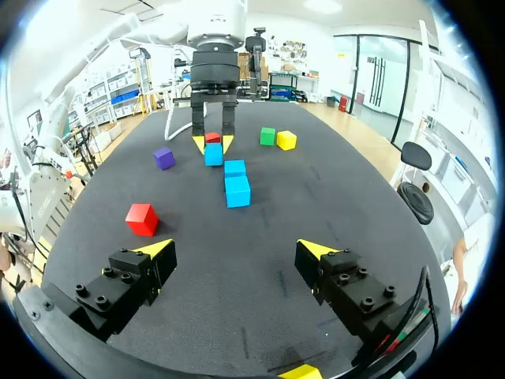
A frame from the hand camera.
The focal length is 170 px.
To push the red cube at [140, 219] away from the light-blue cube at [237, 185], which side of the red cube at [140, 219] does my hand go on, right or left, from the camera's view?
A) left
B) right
B
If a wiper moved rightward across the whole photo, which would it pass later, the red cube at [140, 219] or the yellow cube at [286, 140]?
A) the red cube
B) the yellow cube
B
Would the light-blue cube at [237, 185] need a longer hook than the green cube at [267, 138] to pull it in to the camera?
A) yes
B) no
B
